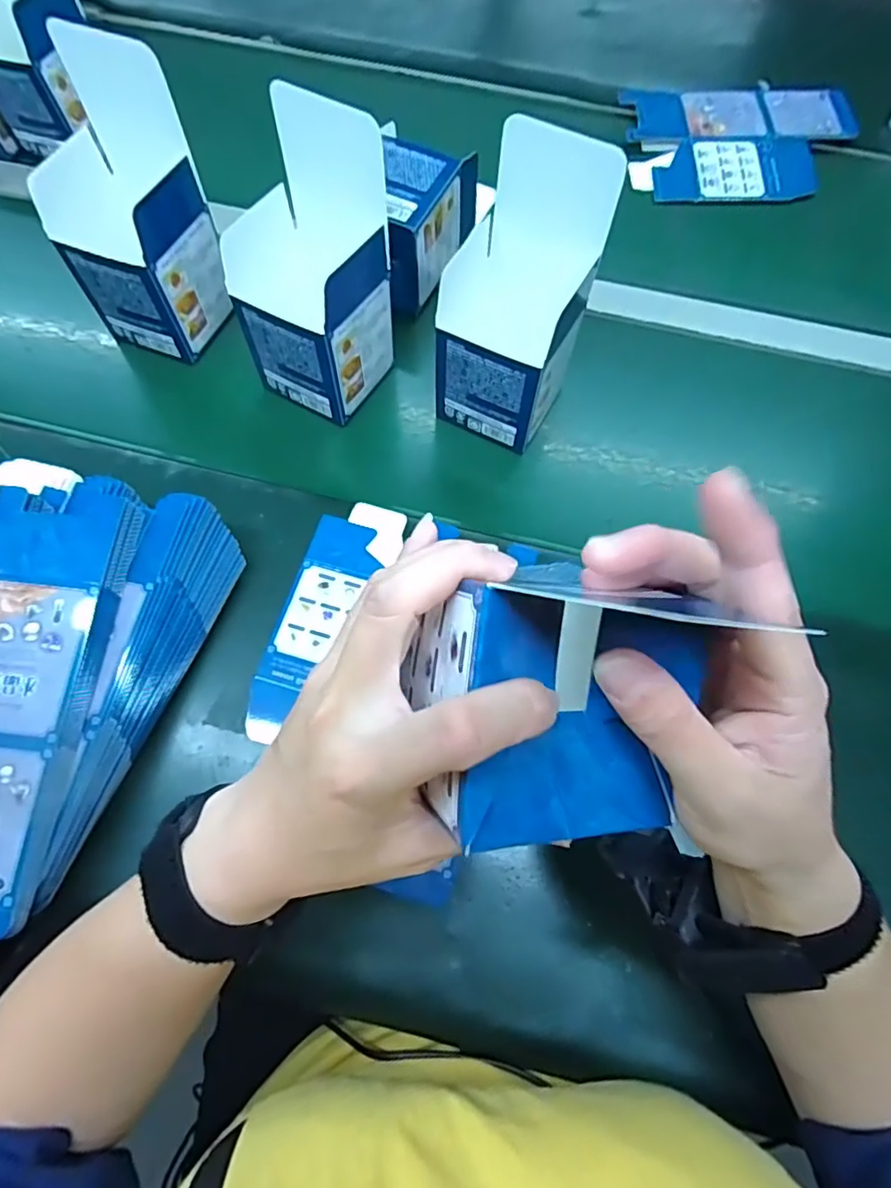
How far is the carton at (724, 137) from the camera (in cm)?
59.7
